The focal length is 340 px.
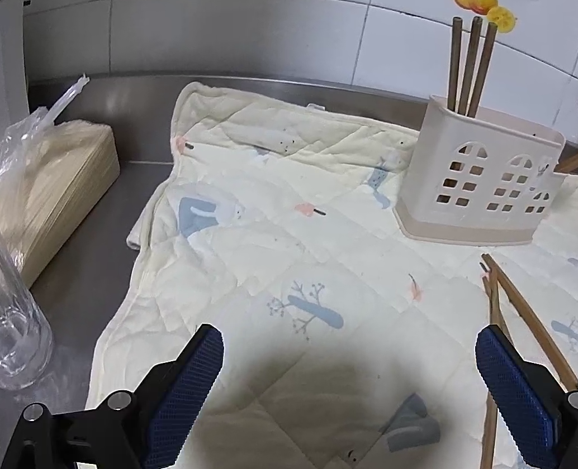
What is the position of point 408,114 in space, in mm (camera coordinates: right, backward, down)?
(146, -396, -153)

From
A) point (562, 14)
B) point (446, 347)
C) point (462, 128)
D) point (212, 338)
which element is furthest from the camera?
point (562, 14)

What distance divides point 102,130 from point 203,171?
14.7 centimetres

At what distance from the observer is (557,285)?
304 mm

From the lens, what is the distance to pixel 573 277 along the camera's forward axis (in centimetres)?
31.5

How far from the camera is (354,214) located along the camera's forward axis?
14.61 inches

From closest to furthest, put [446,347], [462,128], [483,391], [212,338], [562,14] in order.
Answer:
[212,338]
[483,391]
[446,347]
[462,128]
[562,14]

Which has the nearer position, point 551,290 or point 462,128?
point 462,128

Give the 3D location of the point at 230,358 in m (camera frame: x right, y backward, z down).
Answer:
(-0.043, -0.224, 0.084)

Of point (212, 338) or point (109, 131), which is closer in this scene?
point (212, 338)

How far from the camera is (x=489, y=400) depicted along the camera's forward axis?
0.201 metres

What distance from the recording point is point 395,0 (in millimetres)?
329

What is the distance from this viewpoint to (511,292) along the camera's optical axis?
284 mm

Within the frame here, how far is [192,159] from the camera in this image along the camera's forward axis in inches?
15.55

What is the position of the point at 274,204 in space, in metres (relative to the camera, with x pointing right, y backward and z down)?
(-0.016, -0.366, -0.032)

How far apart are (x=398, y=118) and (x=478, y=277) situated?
0.717ft

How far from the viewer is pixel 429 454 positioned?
17.2cm

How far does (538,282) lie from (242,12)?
46.7 cm

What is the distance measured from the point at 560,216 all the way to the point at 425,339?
0.381m

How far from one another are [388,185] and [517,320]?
0.754 feet

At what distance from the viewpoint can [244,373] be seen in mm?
217

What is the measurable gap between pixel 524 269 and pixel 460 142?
17.3cm

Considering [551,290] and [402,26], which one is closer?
[551,290]
